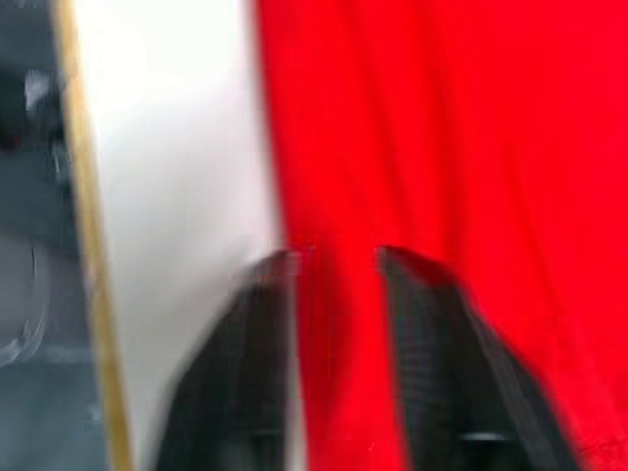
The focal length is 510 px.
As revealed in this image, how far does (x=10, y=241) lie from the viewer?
312mm

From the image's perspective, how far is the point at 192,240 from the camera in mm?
123

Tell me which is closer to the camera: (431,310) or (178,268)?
(431,310)

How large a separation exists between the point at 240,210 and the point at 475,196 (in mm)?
59

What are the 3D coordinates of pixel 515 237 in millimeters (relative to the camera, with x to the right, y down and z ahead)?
(49, 0, 124)

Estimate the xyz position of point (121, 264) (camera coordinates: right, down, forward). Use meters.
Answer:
(-0.044, 0.007, 0.115)

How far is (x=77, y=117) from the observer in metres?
0.126

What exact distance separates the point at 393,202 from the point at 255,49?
5.6cm

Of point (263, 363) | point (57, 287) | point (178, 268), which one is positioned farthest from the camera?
point (57, 287)

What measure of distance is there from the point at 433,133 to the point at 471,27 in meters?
0.036

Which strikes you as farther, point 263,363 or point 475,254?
point 475,254

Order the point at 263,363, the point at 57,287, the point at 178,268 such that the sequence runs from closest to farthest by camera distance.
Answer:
the point at 263,363 → the point at 178,268 → the point at 57,287

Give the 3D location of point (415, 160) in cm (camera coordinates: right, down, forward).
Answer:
(2.7, -2.0, 13.3)

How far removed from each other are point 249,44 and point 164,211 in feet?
0.170

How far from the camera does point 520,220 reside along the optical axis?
0.124 meters

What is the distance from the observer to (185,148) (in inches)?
5.11

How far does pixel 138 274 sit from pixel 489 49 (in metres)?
0.111

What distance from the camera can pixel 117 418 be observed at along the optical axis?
0.107 metres

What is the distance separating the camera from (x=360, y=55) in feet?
0.447

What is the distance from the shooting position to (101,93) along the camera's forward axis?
0.125 m

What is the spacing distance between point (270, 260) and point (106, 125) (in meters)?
0.058

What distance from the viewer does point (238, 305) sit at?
82mm

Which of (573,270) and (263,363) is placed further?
(573,270)
